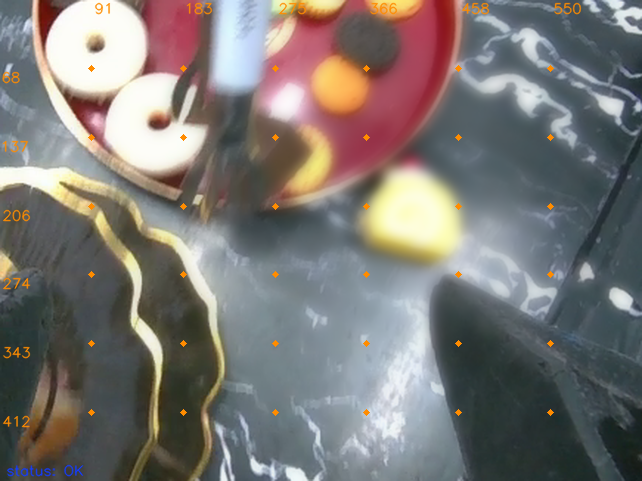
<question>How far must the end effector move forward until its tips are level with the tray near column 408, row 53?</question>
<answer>Roughly 305 millimetres</answer>
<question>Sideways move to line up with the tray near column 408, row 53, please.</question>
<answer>120 millimetres right</answer>
